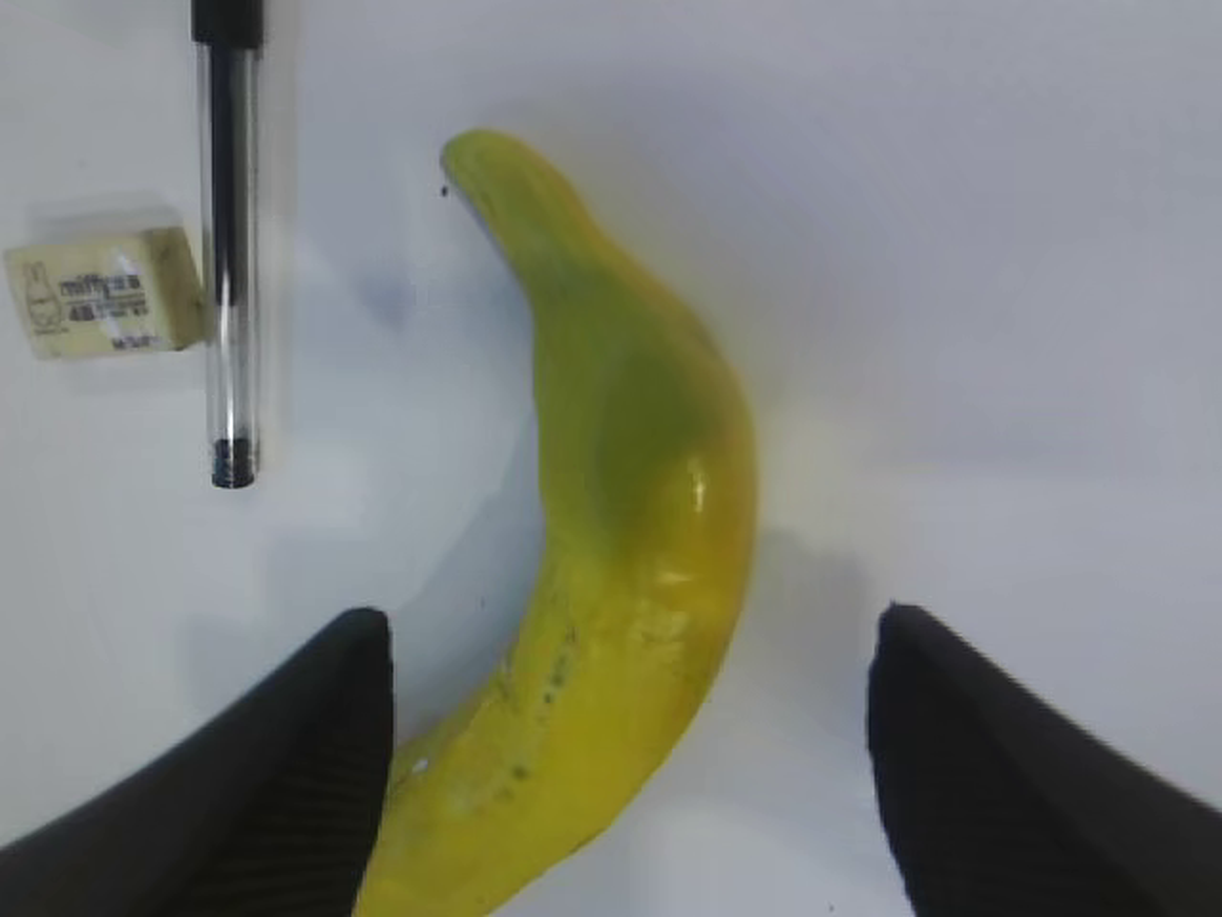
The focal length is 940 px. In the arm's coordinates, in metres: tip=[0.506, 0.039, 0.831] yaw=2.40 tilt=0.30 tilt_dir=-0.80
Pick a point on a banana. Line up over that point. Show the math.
Banana: at (638, 478)
Going straight down, the gripper lands at: (671, 599)
Gap right in the image ≈ -0.006 m
Gap up in the image ≈ 0.018 m
Image right, in the arm's axes = (cos(yaw), sin(yaw)) = (cos(2.40), sin(2.40)) = (-0.737, 0.675)
Image up, in the arm's axes = (-sin(yaw), cos(yaw)) = (-0.675, -0.737)
Move = gap right × image right + gap up × image up = -0.006 × (-0.737, 0.675) + 0.018 × (-0.675, -0.737) = (-0.008, -0.017) m
Target = tip + move = (0.506, 0.039) + (-0.008, -0.017) = (0.498, 0.022) m
Distance to move = √((-0.008)² + (-0.017)²) = 0.019 m
Lined up to begin with (within 0.02 m)? 0.019 < 0.02, so yes
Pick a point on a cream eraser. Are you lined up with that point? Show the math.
Cream eraser: at (107, 293)
Going straight down, the gripper lands at: (671, 599)
Gap right in the image ≈ -0.112 m
Gap up in the image ≈ 0.035 m
Image right, in the arm's axes = (cos(yaw), sin(yaw)) = (cos(2.40), sin(2.40)) = (-0.737, 0.675)
Image up, in the arm's axes = (-sin(yaw), cos(yaw)) = (-0.675, -0.737)
Move = gap right × image right + gap up × image up = -0.112 × (-0.737, 0.675) + 0.035 × (-0.675, -0.737) = (0.059, -0.101) m
Target = tip + move = (0.506, 0.039) + (0.059, -0.101) = (0.565, -0.062) m
Distance to move = √(0.059² + (-0.101)²) = 0.117 m
Lined up (within 0.02 m)? 0.117 ≥ 0.02, so no
